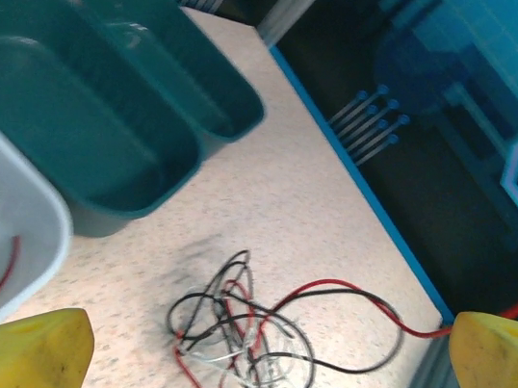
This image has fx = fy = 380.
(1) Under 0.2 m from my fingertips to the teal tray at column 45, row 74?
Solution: Nope.
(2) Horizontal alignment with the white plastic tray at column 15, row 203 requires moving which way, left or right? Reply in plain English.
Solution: The white plastic tray at column 15, row 203 is positioned to the gripper's left.
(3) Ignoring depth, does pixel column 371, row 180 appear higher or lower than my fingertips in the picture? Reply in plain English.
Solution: Pixel column 371, row 180 is higher in the picture.
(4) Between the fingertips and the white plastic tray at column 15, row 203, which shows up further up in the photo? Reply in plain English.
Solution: In the photo, the white plastic tray at column 15, row 203 appears further up.
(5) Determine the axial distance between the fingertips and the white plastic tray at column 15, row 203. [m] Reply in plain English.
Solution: The approach depth from the fingertips to the white plastic tray at column 15, row 203 is about 0.163 m.
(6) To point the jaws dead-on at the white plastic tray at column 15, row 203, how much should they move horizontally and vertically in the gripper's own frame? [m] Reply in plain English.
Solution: The sideways and vertical offset from the gripper's axis to the white plastic tray at column 15, row 203 is 0.183 m to the left and 0.054 m down.
